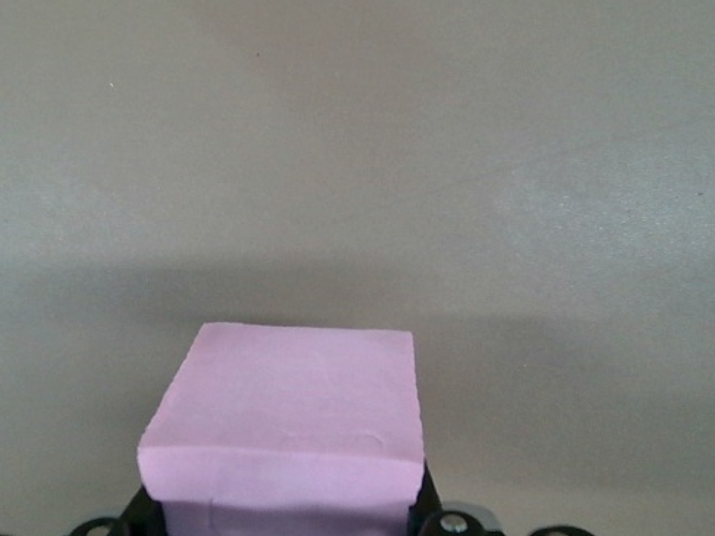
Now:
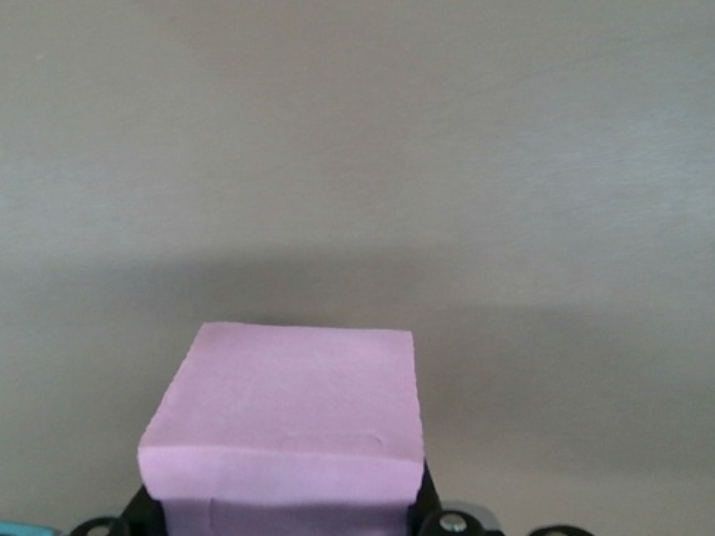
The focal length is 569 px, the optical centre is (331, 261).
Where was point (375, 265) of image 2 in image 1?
[462, 321]
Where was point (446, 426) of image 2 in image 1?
[527, 487]
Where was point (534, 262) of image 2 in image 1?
[624, 325]
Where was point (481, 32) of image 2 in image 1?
[581, 94]
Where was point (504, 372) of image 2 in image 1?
[590, 434]
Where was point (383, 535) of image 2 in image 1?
moved
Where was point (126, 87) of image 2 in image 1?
[208, 123]
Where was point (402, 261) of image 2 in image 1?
[490, 317]
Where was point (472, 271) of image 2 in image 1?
[561, 331]
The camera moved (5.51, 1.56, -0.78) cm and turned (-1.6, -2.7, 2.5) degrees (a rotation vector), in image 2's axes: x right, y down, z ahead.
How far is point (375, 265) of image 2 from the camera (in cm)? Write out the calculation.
In image 1: (462, 321)
Lens distortion: small
Corrected for the turn = (462, 321) rotated by (1.6, 2.7, -2.5) degrees = (492, 299)
Parallax in x = 492 − 375 = 117 px
Pixels from centre = 492 − 331 = 161 px
Depth = (focal length × move right − pixels from centre × move ahead) / parallax = (569 × 5.51 − 161 × (-0.78)) / 117 = (3135.19 − (-125.58)) / 117 = 3260.77 / 117 = 27.9 cm
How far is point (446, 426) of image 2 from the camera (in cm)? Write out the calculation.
In image 1: (527, 487)
Lens distortion: small
Corrected for the turn = (527, 487) rotated by (1.6, 2.7, -2.5) degrees = (565, 463)
Parallax in x = 565 − 446 = 119 px
Pixels from centre = 565 − 331 = 234 px
Depth = (focal length × move right − pixels from centre × move ahead) / parallax = (569 × 5.51 − 234 × (-0.78)) / 119 = (3135.19 − (-182.52)) / 119 = 3317.71 / 119 = 27.9 cm
